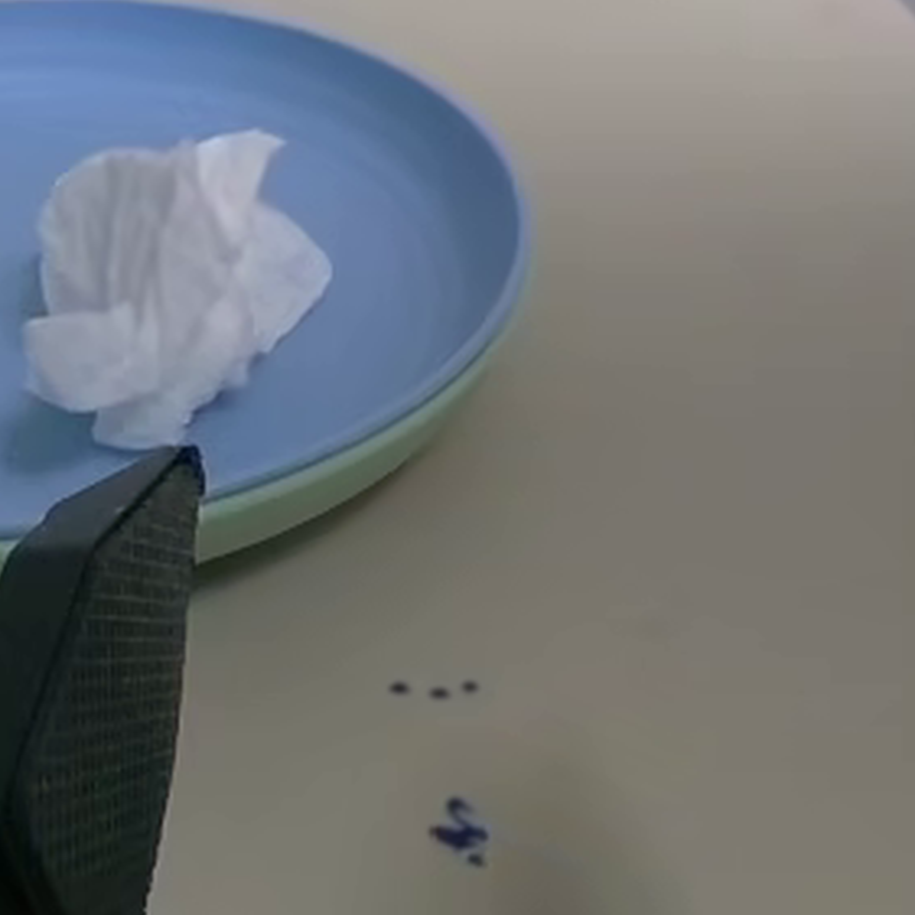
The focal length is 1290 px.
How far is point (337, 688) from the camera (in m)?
0.213
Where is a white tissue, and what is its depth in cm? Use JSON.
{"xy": [177, 278], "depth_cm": 23.5}
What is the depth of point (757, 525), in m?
0.256
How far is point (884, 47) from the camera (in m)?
0.459
